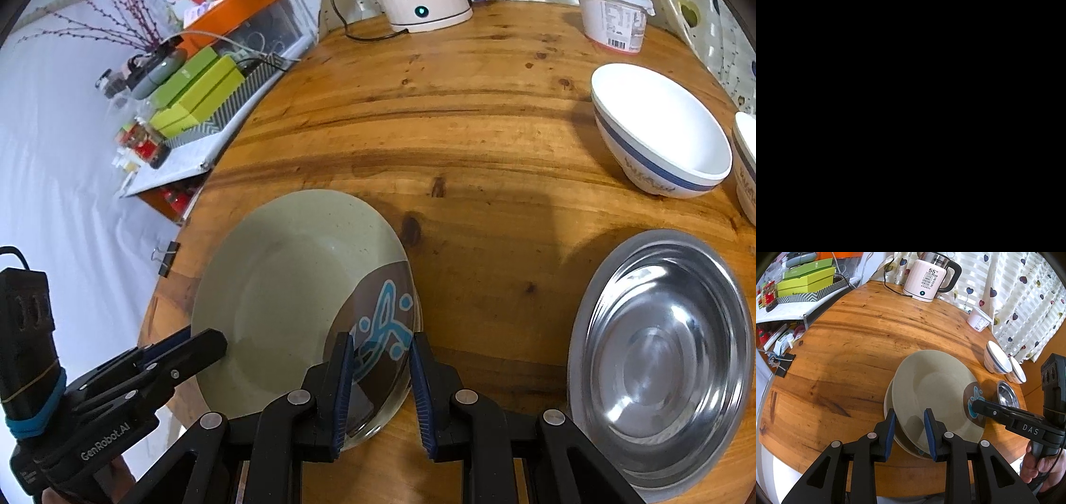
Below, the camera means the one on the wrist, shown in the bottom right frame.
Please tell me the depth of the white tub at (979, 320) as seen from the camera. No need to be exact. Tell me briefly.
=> The white tub at (979, 320) lies at roughly 42 cm from the camera.
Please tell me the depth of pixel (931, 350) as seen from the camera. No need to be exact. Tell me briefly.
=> Pixel (931, 350) lies at roughly 18 cm from the camera.
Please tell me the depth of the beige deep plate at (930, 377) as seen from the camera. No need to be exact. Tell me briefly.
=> The beige deep plate at (930, 377) lies at roughly 16 cm from the camera.
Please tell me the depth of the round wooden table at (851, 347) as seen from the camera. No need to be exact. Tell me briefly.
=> The round wooden table at (851, 347) lies at roughly 20 cm from the camera.
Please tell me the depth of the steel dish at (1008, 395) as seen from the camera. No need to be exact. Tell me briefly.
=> The steel dish at (1008, 395) lies at roughly 25 cm from the camera.
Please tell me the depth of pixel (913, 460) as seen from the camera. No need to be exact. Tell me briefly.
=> Pixel (913, 460) lies at roughly 13 cm from the camera.
